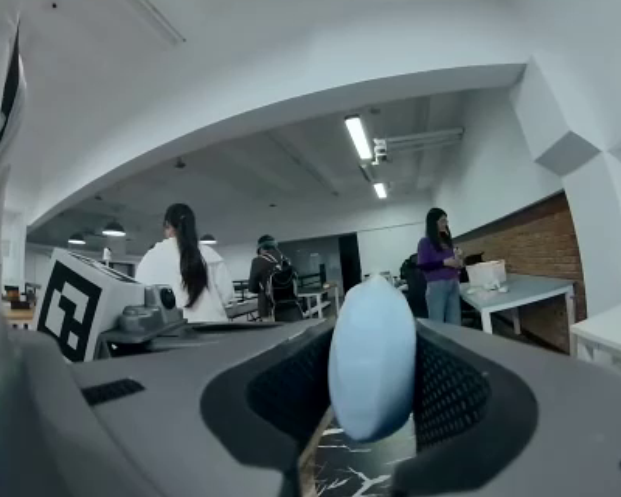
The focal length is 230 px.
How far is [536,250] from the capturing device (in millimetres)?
1542

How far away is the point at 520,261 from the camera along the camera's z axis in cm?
189.0

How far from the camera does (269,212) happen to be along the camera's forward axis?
6453 millimetres

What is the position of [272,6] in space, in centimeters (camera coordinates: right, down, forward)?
(-46.0, -190.8, 136.4)

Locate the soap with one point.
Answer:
[373, 361]

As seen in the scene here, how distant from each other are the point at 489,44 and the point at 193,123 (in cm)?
203.2

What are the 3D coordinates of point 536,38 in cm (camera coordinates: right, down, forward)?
(127.6, -124.3, 60.9)

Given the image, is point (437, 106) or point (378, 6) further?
point (437, 106)

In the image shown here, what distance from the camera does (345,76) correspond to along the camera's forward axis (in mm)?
1098

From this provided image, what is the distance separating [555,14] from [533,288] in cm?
191.9

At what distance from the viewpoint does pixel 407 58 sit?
0.961 metres

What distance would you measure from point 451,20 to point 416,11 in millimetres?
242

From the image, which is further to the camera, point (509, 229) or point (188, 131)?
point (509, 229)

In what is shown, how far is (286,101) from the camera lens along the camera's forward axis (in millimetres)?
1253

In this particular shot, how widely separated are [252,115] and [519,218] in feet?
8.549

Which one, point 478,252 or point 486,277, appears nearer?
point 486,277

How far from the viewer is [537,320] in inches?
64.64

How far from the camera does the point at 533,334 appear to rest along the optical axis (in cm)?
174.6
